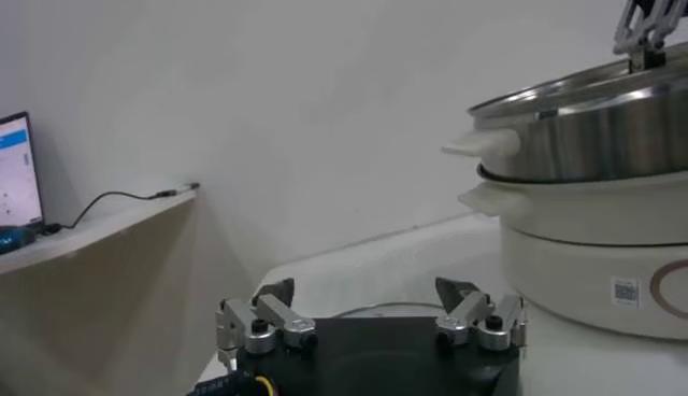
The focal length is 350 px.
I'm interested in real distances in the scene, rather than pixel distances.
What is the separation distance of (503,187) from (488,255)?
209 millimetres

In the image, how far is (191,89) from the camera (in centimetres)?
68.2

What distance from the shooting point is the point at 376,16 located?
639 millimetres

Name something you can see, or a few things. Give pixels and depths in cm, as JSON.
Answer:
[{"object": "lit screen", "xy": [16, 167], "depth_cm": 68.9}]

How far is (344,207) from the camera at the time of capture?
28.47 inches

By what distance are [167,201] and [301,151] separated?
26.3 cm

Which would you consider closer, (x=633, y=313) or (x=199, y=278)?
(x=633, y=313)

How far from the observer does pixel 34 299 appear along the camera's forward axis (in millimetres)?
808

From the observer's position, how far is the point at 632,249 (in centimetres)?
26.7

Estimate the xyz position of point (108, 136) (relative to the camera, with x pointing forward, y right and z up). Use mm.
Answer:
(712, -487, 132)

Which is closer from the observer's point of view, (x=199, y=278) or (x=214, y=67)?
(x=214, y=67)

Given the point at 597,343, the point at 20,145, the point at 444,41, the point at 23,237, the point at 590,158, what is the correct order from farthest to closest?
the point at 20,145 > the point at 444,41 > the point at 23,237 > the point at 597,343 > the point at 590,158

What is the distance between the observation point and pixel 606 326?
0.299 meters

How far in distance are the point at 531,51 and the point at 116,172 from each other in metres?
0.849

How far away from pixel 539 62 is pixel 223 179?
0.646 metres

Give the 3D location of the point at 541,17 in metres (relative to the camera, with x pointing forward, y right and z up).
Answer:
(0.626, 0.347, 0.328)

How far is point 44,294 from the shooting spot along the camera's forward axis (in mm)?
804

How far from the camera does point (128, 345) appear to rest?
823mm
